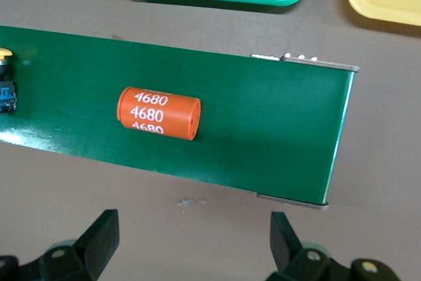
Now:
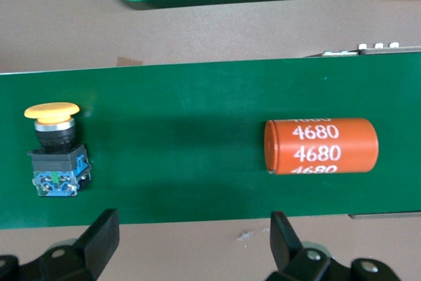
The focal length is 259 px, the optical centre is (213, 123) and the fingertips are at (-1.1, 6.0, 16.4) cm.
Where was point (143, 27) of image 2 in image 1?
[136, 15]
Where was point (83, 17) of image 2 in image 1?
[93, 0]
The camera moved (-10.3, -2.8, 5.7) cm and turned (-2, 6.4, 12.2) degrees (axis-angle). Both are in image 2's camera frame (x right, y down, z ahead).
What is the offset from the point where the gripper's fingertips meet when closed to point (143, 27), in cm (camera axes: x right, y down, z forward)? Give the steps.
Match in image 1: (136, 15)
Lens distortion: small
With the camera's turn undone = (136, 15) rotated by (2, -6.4, -12.2) degrees = (78, 22)
Parallax in x = 78 - 143 = -65 px
Pixels from centre = 78 - 213 = -135 px
Depth = (focal length × move right - pixels from centre × move ahead) / parallax = (259 × (-10.3) - (-135) × 5.7) / (-65) = (-2667.7 - (-769.5)) / (-65) = -1898.2 / (-65) = 29.2 cm
Right of the camera = (x - centre x) × depth / focal length = (143 - 213) × 29.2 / 259 = -7.9 cm
Down from the camera = (y - centre y) × depth / focal length = (27 - 123) × 29.2 / 259 = -10.8 cm
From the fingertips = (right, down, depth) - fingertips = (-7.9, -10.8, 29.2) - (-1.1, 6.0, 16.4) = (-6.8, -16.8, 12.8) cm
Would the fingertips close on that exact spot? no
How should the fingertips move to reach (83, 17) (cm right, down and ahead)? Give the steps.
Match in image 1: (93, 0)
Lens distortion: small
With the camera's turn undone = (93, 0) rotated by (2, -6.4, -12.2) degrees = (27, 14)
Parallax in x = 27 - 83 = -56 px
Pixels from centre = 27 - 213 = -186 px
Depth = (focal length × move right - pixels from centre × move ahead) / parallax = (259 × (-10.3) - (-186) × 5.7) / (-56) = (-2667.7 - (-1060.2)) / (-56) = -1607.5 / (-56) = 28.7 cm
Right of the camera ≈ -14.6 cm
Down from the camera ≈ -11.9 cm
From the fingertips = (right, down, depth) - fingertips = (-14.6, -11.9, 28.7) - (-1.1, 6.0, 16.4) = (-13.5, -17.9, 12.3) cm
Would the fingertips close on that exact spot? no
